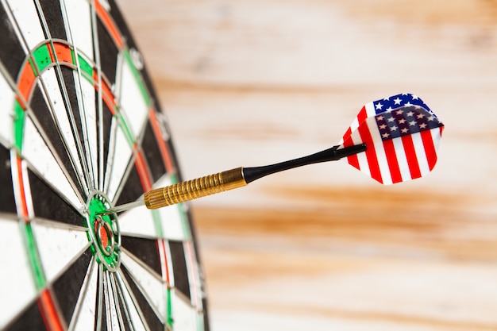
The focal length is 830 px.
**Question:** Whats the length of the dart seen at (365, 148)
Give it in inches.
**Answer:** close to 5.4 in

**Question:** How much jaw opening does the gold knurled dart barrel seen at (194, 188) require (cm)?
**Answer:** About 0.7 cm across.

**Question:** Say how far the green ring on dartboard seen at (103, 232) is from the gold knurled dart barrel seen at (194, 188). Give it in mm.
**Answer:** Around 45 mm, point to point.

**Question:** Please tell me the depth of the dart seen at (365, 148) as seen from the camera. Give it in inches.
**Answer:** Somewhere near 13.0 in.

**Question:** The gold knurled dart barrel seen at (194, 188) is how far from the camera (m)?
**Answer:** The depth is 0.329 m.

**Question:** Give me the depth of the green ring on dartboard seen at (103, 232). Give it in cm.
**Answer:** 34.3 cm, roughly.

